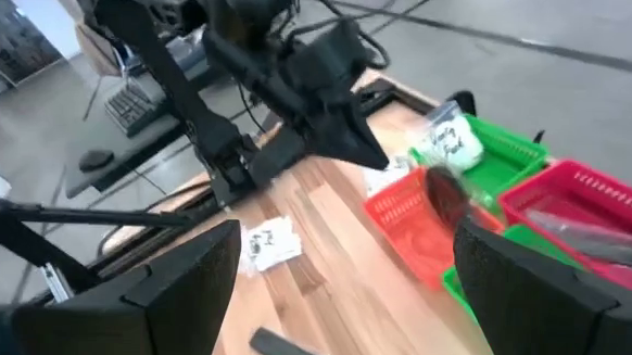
Going by depth from the camera, is the point at <589, 244> the nearer one relative to the point at <89, 216>?
yes
Report the depth value at the point at <383, 47>. Use inches. Tell me briefly.
Looks like 110.3 inches.
Give me the range from the camera to the point at <466, 175>. Use inches. Tell me briefly.
Roughly 21.0 inches from the viewpoint.
Tell me the distance from the viewpoint to the point at <203, 239>. Use inches. Tell me briefly.
Depth: 3.5 inches.
The point at <29, 278> and the point at <203, 239>: distance (inches)? Tell me briefly.
119.2 inches
Determine the distance from the point at <466, 175> to the point at <589, 244>. Use inches. Tell me briefly.
They're about 7.1 inches apart.
